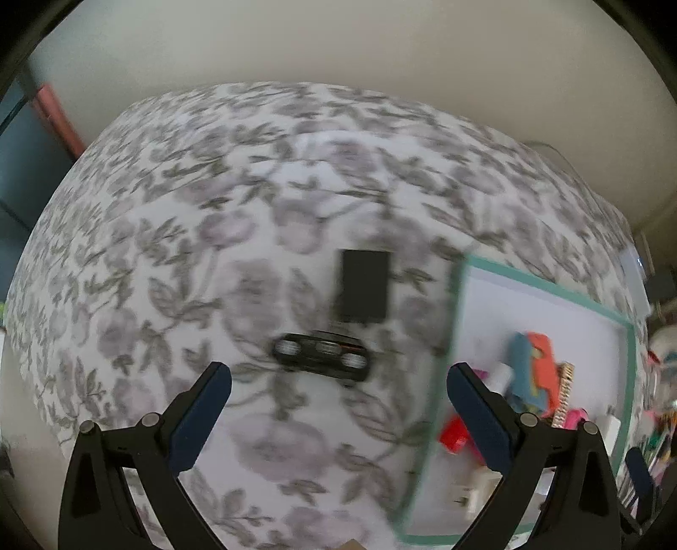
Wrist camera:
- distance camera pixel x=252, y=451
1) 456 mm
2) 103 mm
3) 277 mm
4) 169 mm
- 4) 169 mm
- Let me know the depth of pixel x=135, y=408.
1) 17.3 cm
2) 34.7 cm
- 1) 17.3 cm
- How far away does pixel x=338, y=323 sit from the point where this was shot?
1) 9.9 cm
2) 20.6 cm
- 2) 20.6 cm
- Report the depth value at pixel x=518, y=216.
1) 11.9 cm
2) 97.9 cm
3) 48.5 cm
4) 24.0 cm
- 4) 24.0 cm
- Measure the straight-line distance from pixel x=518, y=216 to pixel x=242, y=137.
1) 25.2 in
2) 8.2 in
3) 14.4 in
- 3) 14.4 in
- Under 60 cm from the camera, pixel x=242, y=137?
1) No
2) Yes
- 2) Yes
